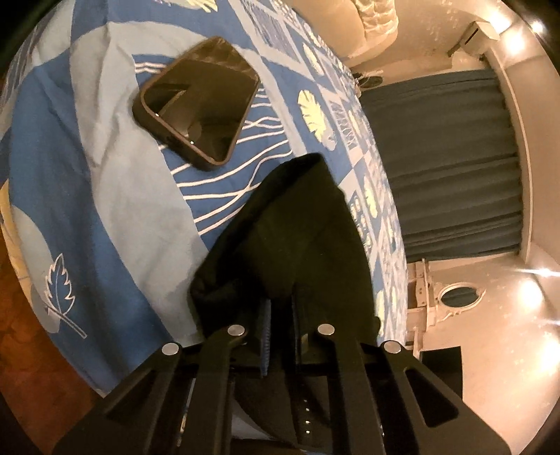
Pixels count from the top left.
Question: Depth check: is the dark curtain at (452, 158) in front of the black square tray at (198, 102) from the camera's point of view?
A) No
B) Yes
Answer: A

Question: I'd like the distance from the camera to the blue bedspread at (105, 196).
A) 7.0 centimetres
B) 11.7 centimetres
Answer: A

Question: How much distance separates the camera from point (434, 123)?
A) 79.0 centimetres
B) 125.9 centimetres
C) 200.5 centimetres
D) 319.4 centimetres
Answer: C

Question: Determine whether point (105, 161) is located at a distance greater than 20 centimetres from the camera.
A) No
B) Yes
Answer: A

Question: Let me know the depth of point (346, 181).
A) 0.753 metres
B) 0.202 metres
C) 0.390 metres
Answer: C

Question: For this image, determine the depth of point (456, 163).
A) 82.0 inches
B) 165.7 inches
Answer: A

